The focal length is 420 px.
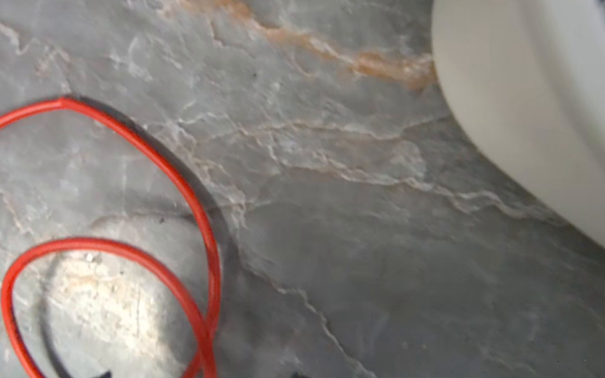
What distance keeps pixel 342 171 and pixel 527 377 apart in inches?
2.66

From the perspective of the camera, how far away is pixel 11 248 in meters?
0.11

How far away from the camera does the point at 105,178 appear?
115 millimetres

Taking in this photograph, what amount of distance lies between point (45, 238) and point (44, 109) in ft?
0.12

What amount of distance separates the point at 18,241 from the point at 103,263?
0.03 meters

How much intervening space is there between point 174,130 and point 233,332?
0.06 metres

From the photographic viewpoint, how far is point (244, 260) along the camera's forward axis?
0.12m

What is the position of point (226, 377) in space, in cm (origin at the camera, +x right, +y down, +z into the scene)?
(-2.3, 5.1, 12.1)

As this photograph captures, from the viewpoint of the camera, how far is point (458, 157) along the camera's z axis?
0.406 feet

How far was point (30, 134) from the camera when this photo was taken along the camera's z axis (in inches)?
4.39

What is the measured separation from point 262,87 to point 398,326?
2.81 inches

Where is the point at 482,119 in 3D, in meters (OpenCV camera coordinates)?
(0.036, -0.014, 0.099)

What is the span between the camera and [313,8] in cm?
11.8

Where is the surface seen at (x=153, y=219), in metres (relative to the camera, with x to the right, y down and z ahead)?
(-0.044, 0.009, 0.117)

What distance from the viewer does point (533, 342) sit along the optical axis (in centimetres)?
12.8

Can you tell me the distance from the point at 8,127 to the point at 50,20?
0.111 feet

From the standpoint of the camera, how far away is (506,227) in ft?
0.41

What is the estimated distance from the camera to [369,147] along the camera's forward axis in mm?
121
